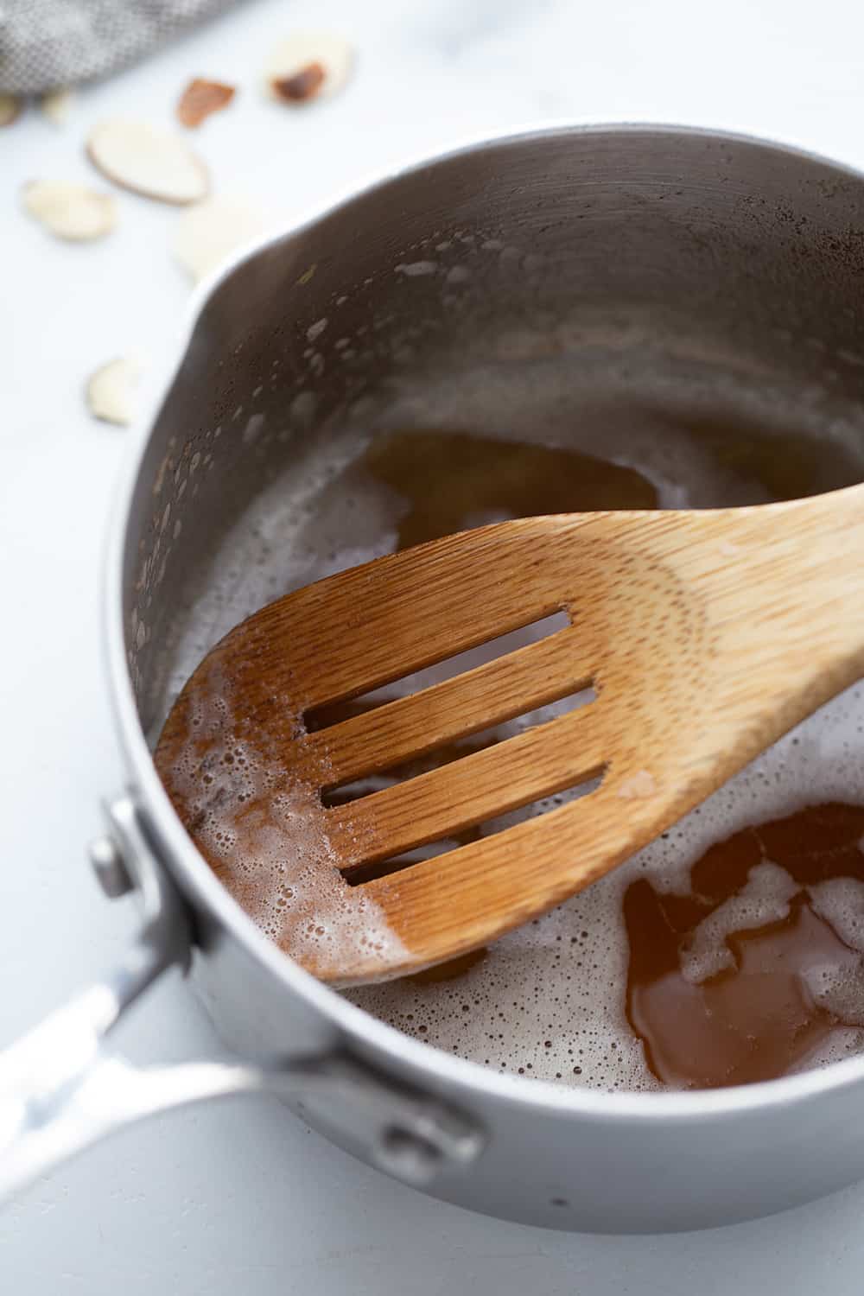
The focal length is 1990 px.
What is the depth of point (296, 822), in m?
0.280
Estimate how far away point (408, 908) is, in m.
0.268
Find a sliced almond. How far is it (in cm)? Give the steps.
Position in the image: (148, 161)
Endpoints: (90, 134), (209, 189)
Apparent span = sqrt((209 - 90)**2 + (189 - 134)**2) = 131 px
Real span ~ 2.1 cm
Distance = focal length * real span / apparent span = 1990 * 2.1 / 131 = 31.9 cm
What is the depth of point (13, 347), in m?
0.310
